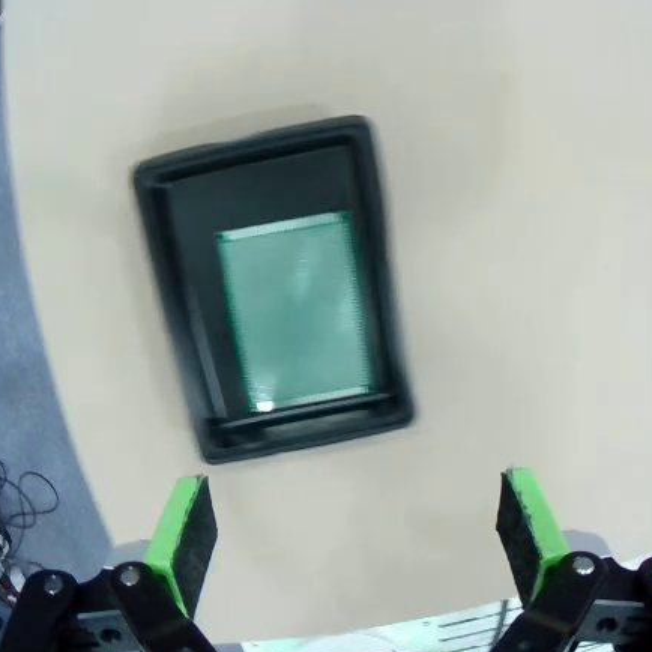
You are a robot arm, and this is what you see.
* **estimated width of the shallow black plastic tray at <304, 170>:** 131 mm.
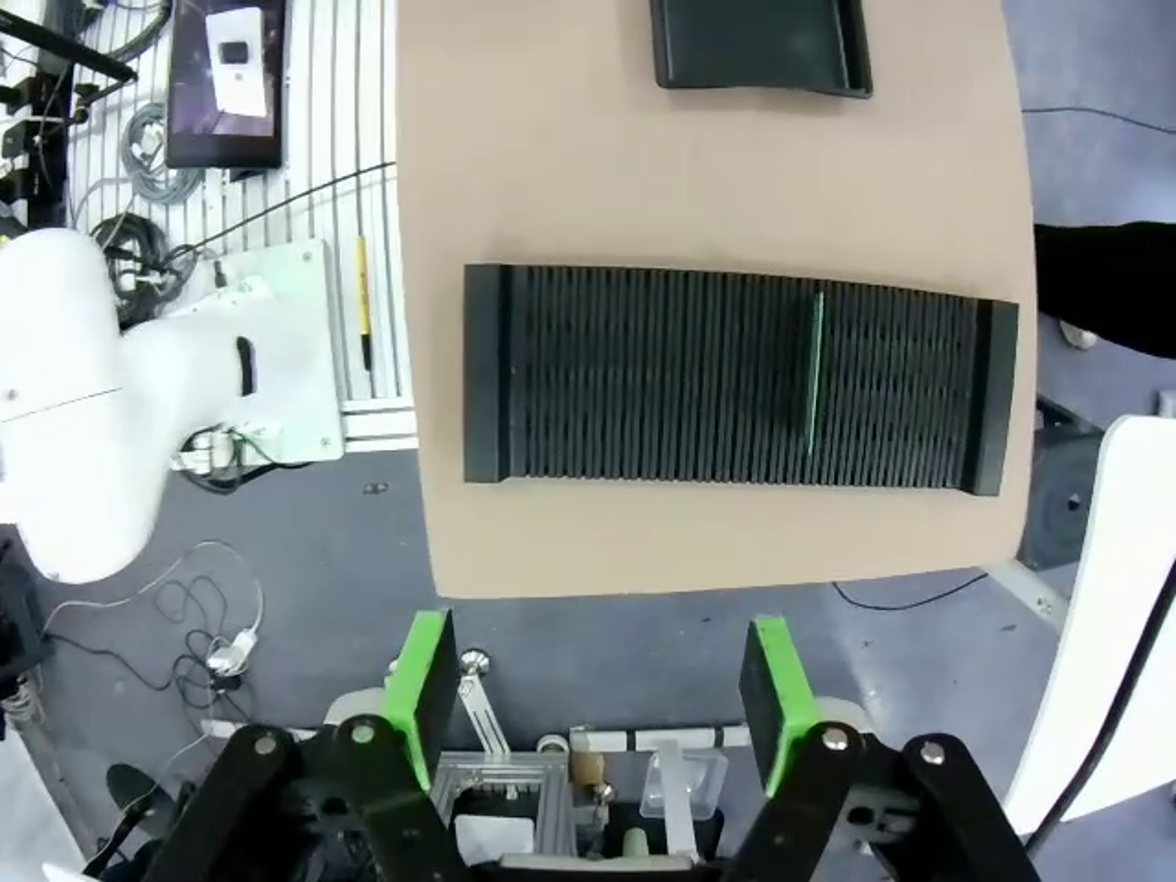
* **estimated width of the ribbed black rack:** 176 mm.
